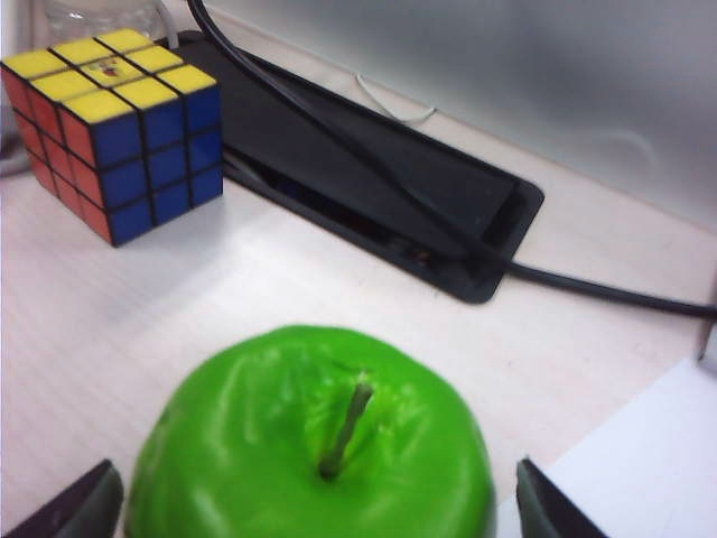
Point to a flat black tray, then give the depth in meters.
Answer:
(382, 196), 0.253 meters

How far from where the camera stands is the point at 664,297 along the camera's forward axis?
0.781ft

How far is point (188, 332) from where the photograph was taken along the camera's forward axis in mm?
187

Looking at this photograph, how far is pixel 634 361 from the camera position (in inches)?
8.43

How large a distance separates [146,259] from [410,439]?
0.491 ft

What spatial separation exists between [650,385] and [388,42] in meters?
0.26

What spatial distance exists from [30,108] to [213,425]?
0.16m

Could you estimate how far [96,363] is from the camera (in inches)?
6.78

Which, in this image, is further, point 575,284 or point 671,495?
point 575,284

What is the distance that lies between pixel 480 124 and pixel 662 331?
17.1 centimetres

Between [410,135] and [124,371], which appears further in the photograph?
[410,135]

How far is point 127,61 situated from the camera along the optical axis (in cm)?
20.2

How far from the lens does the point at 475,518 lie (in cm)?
9.4

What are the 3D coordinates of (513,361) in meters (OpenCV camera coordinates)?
(0.059, 0.037, 0.203)

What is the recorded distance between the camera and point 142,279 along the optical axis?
200 mm

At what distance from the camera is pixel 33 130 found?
7.74 inches

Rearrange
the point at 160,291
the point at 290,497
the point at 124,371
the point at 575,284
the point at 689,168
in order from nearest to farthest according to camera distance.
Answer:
the point at 290,497
the point at 124,371
the point at 160,291
the point at 575,284
the point at 689,168

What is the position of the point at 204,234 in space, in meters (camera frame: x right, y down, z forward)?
(-0.070, -0.014, 0.223)

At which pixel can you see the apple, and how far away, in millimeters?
[314, 443], 97 millimeters
